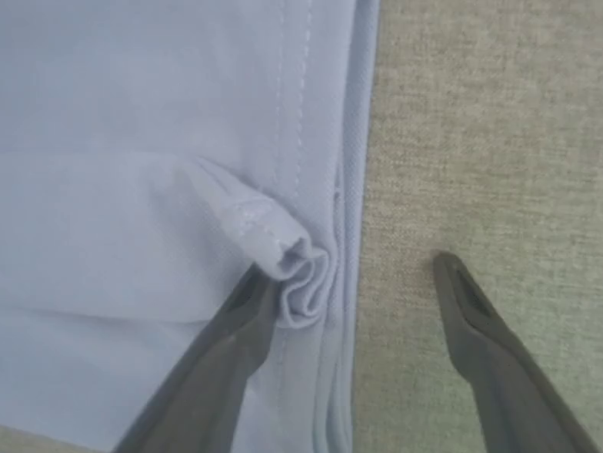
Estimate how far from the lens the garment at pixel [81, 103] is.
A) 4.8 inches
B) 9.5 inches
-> A
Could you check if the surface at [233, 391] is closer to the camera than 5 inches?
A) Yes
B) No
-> A
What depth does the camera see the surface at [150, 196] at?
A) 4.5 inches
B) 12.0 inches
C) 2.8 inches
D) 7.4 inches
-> A
